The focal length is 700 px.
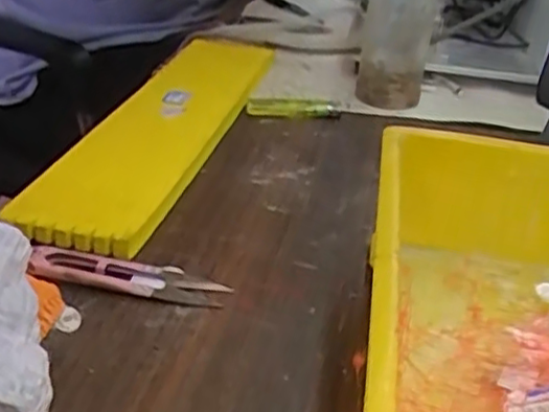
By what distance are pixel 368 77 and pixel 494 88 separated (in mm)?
134

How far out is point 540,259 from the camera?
0.40 metres

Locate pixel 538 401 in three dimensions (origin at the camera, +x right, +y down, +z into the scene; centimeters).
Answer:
(10.7, 7.9, 28.0)

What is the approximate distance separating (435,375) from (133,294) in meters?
0.15

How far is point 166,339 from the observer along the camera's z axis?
33.5cm

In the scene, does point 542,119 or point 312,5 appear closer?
point 542,119

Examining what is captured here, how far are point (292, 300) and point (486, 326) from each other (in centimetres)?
9.9

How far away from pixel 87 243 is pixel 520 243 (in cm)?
24.0

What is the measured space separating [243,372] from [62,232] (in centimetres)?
13.5

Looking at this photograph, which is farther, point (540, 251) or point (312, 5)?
point (312, 5)

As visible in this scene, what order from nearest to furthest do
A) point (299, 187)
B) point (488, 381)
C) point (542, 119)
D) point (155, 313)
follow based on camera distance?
point (488, 381) < point (155, 313) < point (299, 187) < point (542, 119)

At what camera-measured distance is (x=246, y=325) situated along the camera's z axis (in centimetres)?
34.9

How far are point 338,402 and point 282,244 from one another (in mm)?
126

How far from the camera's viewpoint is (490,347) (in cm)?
32.8

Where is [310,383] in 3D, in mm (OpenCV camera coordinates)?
(16, 80, 318)

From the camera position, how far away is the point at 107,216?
0.40 m

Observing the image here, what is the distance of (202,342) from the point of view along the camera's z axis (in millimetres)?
333

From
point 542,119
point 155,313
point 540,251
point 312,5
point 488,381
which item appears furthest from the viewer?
point 312,5

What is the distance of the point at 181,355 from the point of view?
0.33 m

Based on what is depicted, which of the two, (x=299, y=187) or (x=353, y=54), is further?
(x=353, y=54)

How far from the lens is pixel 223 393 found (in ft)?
1.02

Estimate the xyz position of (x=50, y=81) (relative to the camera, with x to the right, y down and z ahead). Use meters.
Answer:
(-0.278, -0.155, 0.889)

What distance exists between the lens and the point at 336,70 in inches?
24.99
